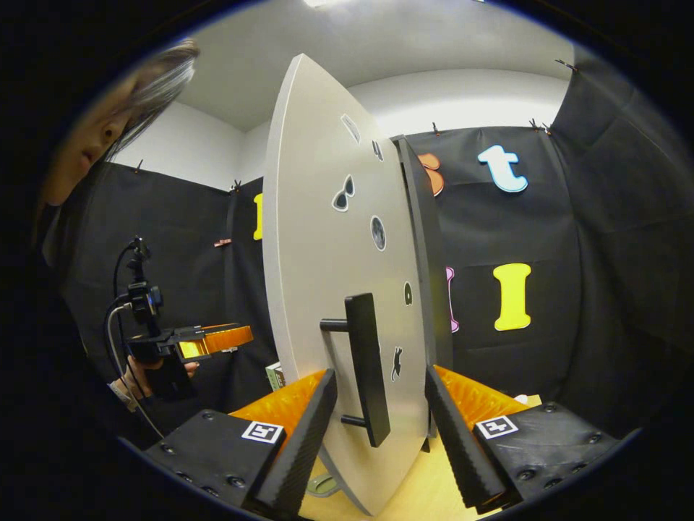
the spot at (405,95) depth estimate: 115.3 centimetres
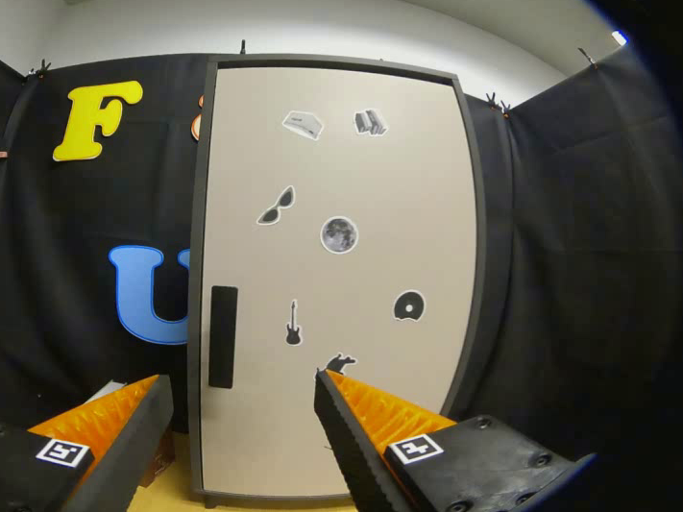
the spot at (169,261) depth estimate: 73.0 centimetres
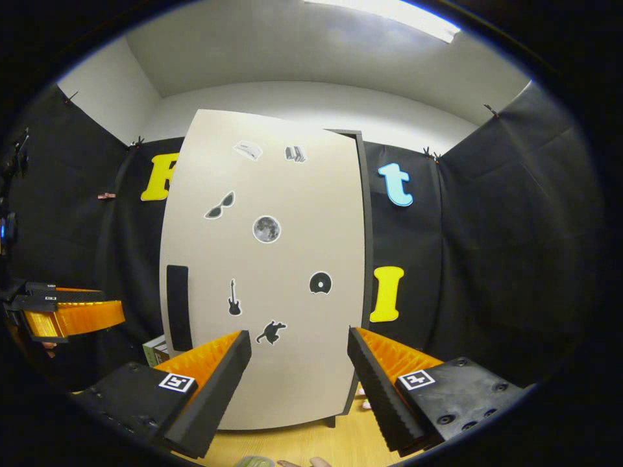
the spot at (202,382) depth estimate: 6.6 centimetres
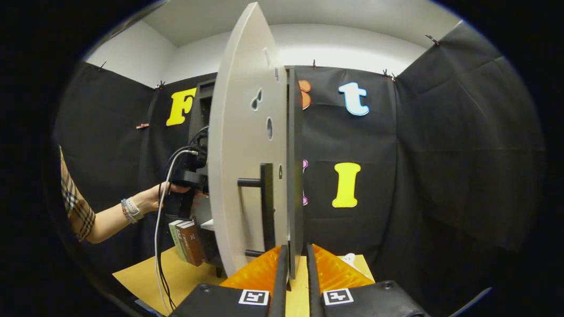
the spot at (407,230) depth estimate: 73.4 centimetres
